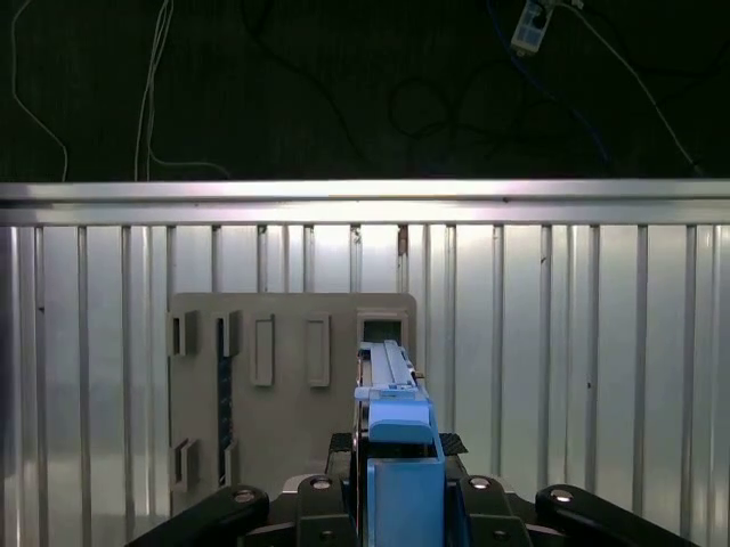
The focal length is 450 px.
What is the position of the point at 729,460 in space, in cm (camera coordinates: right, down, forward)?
(30.6, 15.1, 37.4)

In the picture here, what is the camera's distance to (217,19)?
1217 millimetres

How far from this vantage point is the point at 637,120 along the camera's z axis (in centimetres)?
117.1

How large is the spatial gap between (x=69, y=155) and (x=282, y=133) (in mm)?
608

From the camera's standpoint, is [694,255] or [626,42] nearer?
[694,255]

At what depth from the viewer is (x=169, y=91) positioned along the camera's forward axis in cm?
122.7

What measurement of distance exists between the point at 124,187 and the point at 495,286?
32.9 cm

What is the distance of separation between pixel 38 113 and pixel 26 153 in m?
0.12

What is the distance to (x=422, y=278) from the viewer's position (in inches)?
15.09

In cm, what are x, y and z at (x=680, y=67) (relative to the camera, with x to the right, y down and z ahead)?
(82.8, -55.5, 116.6)

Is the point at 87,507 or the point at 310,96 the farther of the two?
the point at 310,96

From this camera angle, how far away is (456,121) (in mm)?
1187

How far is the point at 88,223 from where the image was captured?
15.42 inches

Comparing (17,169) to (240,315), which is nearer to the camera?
(240,315)

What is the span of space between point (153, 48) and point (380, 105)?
0.65 m

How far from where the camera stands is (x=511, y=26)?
1178 millimetres

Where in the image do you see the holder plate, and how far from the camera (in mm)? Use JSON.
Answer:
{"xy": [286, 377], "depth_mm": 378}

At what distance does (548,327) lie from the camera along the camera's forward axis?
0.38 meters
